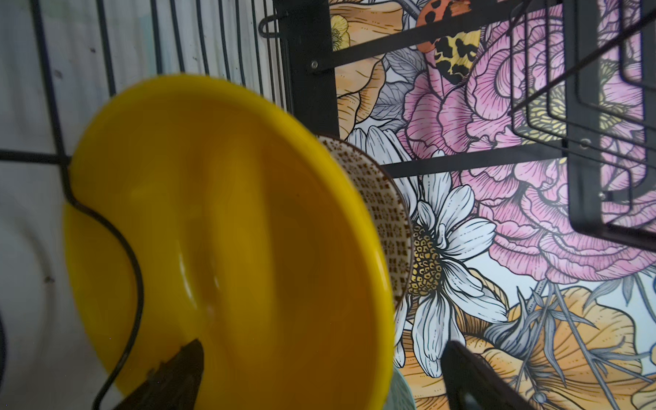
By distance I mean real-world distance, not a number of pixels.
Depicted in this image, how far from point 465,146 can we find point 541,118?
77mm

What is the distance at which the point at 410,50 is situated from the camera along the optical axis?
1.004ft

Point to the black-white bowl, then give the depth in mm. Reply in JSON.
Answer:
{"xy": [382, 210], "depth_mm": 125}

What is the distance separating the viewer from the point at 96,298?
3.26 inches

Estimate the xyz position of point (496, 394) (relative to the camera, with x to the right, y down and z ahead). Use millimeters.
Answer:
(45, 48, 65)

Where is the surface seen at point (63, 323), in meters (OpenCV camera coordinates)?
(-0.097, 0.040, 0.086)

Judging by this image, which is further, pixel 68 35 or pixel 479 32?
pixel 479 32

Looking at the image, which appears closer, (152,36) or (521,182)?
(152,36)

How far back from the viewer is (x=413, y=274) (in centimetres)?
34.0

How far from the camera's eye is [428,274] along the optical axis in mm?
334

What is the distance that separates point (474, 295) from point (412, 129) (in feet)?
0.712

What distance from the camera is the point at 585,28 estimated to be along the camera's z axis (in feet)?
0.539

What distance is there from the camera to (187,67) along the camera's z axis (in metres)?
0.149

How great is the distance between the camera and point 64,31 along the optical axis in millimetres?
96

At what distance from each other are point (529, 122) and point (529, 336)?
0.803ft

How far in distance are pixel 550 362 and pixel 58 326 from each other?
463 millimetres

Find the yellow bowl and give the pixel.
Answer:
[226,229]

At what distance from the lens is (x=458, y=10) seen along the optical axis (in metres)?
0.288

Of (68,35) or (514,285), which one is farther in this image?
(514,285)
